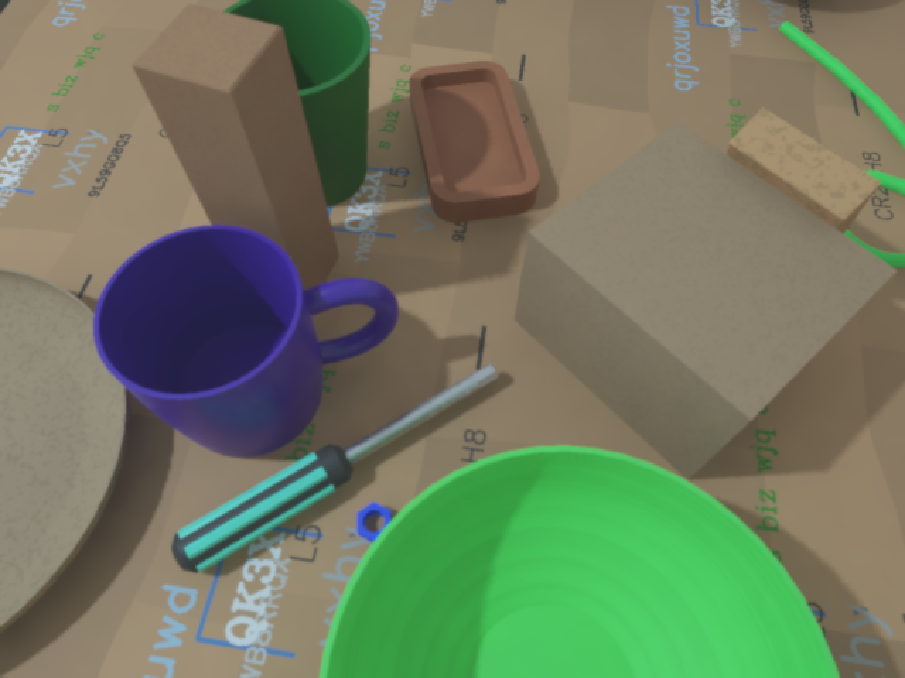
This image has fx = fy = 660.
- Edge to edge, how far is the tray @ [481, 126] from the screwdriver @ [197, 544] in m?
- 0.086 metres
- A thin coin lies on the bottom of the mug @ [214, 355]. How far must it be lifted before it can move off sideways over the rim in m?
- 0.063 metres
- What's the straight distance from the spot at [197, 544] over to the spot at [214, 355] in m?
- 0.084 metres
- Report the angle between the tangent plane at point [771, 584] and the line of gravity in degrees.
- 4°
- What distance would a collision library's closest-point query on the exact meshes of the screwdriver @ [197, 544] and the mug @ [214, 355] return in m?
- 0.011 metres
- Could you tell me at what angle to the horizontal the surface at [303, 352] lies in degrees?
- 89°
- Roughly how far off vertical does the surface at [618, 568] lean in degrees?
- 51°
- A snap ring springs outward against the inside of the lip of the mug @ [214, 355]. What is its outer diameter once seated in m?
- 0.067 metres
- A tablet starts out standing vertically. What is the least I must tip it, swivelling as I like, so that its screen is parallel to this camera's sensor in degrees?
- 61°
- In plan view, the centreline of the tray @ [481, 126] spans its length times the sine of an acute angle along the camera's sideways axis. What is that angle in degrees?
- 10°
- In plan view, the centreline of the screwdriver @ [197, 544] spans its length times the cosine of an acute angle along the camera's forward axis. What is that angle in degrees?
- 57°
